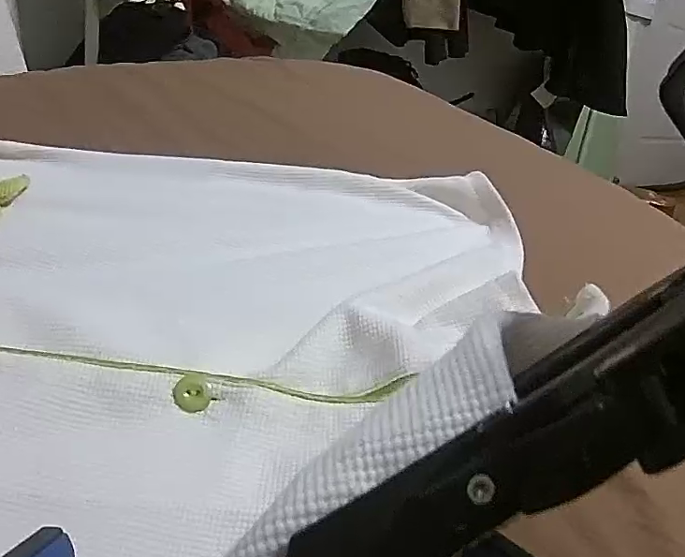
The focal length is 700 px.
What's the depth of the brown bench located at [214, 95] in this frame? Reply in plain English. The estimated depth of the brown bench located at [214, 95] from the camera is 80 centimeters.
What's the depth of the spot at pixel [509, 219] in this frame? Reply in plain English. The estimated depth of the spot at pixel [509, 219] from the camera is 59 centimeters.
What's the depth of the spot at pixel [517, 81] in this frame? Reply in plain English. The estimated depth of the spot at pixel [517, 81] from the camera is 234 centimeters.
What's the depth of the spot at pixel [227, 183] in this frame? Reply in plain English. The estimated depth of the spot at pixel [227, 183] from the camera is 56 centimeters.
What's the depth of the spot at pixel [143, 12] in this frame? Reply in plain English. The estimated depth of the spot at pixel [143, 12] from the camera is 131 centimeters.
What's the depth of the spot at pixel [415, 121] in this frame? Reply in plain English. The estimated depth of the spot at pixel [415, 121] from the camera is 87 centimeters.
